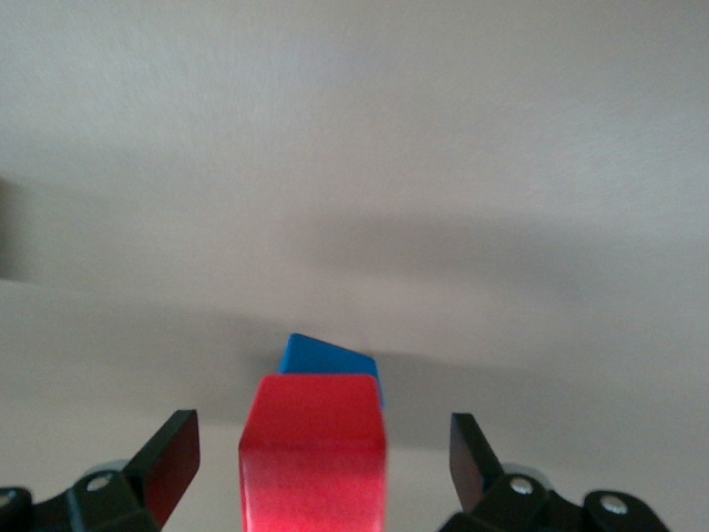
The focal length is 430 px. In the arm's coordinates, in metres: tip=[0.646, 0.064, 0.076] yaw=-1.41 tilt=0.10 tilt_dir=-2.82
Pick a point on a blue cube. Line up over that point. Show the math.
Blue cube: pixel (329, 358)
Spot straight below the gripper: (329, 423)
Gap right in the image: about -0.002 m
Gap up in the image: about -0.003 m
Image right, in the arm's axes = (cos(yaw), sin(yaw)) = (cos(-1.41), sin(-1.41)) = (0.160, -0.987)
Image up, in the arm's axes = (-sin(yaw), cos(yaw)) = (0.987, 0.160)
Move = gap right * image right + gap up * image up = -0.002 * (0.160, -0.987) + (-0.003) * (0.987, 0.160) = (-0.003, 0.001) m
Goal = tip + move = (0.646, 0.064) + (-0.003, 0.001) = (0.643, 0.065) m
Length of the move = sqrt((-0.003)^2 + 0.001^2) = 0.003 m
Already lined up (within 0.02 m)? 0.003 < 0.02, so yes
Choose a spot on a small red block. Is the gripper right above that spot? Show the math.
Small red block: pixel (316, 466)
Spot straight below the gripper: (329, 423)
Gap right in the image: about -0.004 m
Gap up in the image: about -0.008 m
Image right, in the arm's axes = (cos(yaw), sin(yaw)) = (cos(-1.41), sin(-1.41)) = (0.160, -0.987)
Image up, in the arm's axes = (-sin(yaw), cos(yaw)) = (0.987, 0.160)
Move = gap right * image right + gap up * image up = -0.004 * (0.160, -0.987) + (-0.008) * (0.987, 0.160) = (-0.009, 0.003) m
Goal = tip + move = (0.646, 0.064) + (-0.009, 0.003) = (0.637, 0.067) m
Length of the move = sqrt((-0.009)^2 + 0.003^2) = 0.009 m
Lined up (within 0.02 m)? 0.009 < 0.02, so yes
